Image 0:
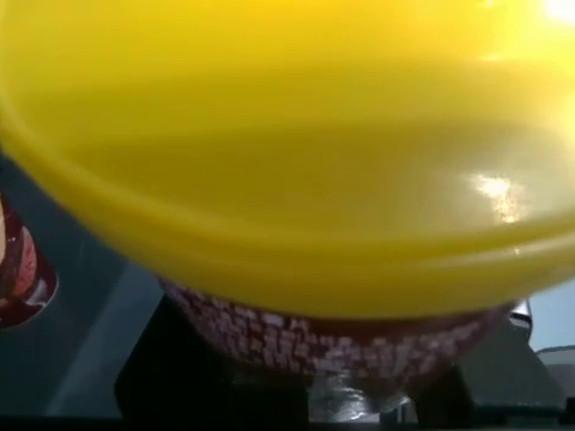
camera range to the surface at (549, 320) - 45.9 centimeters
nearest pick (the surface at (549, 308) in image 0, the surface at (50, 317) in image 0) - the surface at (50, 317) in image 0
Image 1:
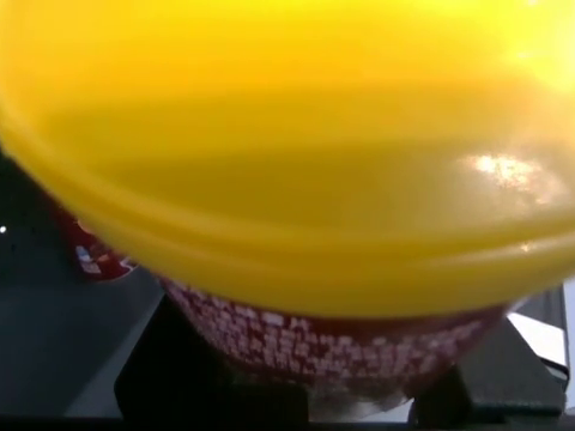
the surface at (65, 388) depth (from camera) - 30.3 centimeters
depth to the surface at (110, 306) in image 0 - 31.0 centimeters
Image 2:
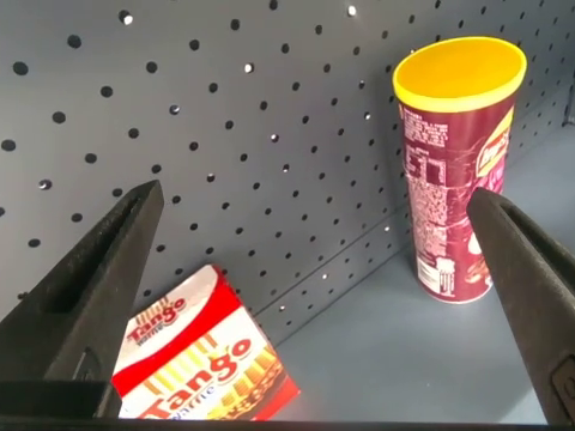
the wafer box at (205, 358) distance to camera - 26.6 centimeters
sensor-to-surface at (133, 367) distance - 25.3 centimeters
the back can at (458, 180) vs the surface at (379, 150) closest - the back can at (458, 180)
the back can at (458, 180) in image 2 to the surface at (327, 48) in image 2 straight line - 13.5 centimeters
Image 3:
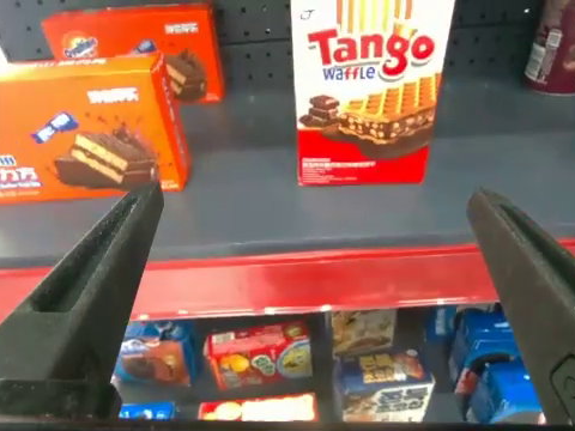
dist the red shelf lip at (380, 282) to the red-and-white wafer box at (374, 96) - 12.7 centimeters
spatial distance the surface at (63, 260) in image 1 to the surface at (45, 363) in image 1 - 10.8 centimeters
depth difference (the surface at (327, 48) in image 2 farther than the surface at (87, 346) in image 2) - 18.3 centimeters
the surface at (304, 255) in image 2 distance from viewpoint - 34.7 centimeters
